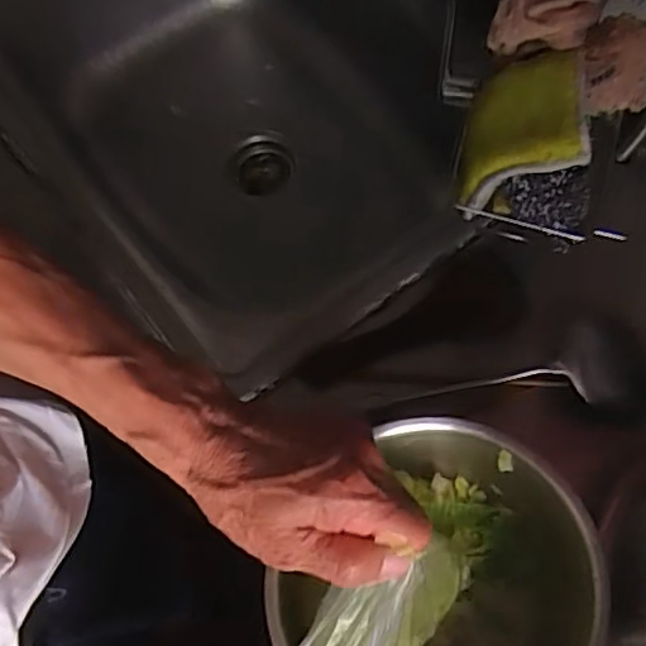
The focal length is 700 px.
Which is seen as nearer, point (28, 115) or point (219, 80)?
point (28, 115)

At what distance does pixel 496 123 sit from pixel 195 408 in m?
0.297

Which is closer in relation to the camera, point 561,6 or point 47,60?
point 561,6

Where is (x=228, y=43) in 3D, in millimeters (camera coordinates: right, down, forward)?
(-119, -362, 977)

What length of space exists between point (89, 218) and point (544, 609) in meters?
0.556

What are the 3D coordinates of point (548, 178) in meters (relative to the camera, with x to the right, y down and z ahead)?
(0.158, -0.098, 0.489)

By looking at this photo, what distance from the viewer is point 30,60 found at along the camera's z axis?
0.830 meters

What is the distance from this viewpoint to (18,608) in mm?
338

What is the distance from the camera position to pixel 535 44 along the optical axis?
49.3 centimetres

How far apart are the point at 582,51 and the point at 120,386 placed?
0.364m

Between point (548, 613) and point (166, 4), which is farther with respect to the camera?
point (166, 4)

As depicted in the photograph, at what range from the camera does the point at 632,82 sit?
492 millimetres

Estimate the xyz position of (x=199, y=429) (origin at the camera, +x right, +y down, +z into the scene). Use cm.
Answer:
(-6.1, 5.5, 35.8)

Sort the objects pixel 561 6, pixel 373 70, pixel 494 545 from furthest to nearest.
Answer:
pixel 373 70
pixel 494 545
pixel 561 6

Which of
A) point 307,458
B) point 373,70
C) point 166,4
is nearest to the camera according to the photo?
point 307,458

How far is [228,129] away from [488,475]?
60.1cm

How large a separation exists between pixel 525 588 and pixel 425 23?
58.8 centimetres

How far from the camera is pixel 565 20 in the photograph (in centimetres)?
46.9

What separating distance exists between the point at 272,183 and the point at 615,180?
44.8 centimetres

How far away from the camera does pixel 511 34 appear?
49.9 centimetres

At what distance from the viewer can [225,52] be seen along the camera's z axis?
0.978 meters

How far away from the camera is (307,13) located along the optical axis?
0.916 metres

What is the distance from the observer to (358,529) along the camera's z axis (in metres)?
0.329
